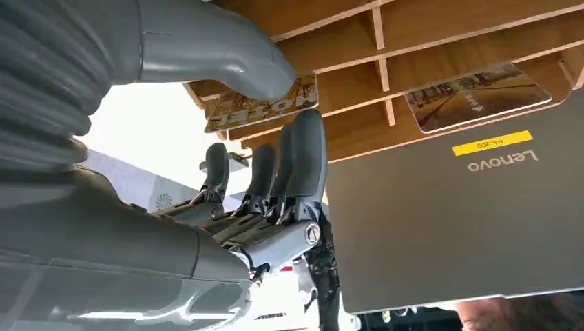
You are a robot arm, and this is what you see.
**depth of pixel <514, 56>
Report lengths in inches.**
about 6.0 inches

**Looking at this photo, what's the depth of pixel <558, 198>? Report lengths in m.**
about 0.261 metres

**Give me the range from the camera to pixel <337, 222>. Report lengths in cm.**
about 32.0 centimetres

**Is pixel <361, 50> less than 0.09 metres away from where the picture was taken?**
no

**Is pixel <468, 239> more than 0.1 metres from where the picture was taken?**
yes

